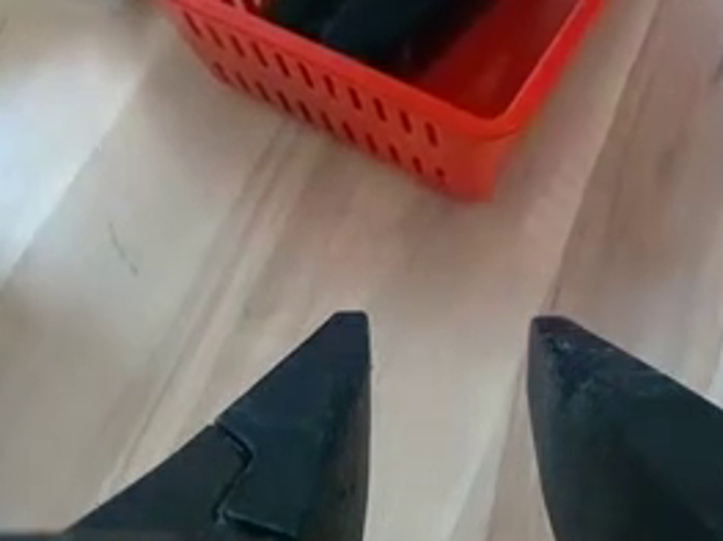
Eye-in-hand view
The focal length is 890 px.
Question: In terms of distance to the camera, which is greater: point [226, 534] or point [413, 182]?
Answer: point [413, 182]

Question: distance camera point [419, 372]
Round it. Don't use digits.
Answer: twenty-two centimetres

Question: Order point [301, 446] and point [28, 31] by distance to the camera: which is closest?
Answer: point [301, 446]

Question: How far off is point [268, 119] from whoever took this picture? Round it. Don't use digits.
Answer: twenty-six centimetres

Question: Estimate the camera's range to point [694, 204]. Round it. Don't use digits.
Answer: twenty-four centimetres

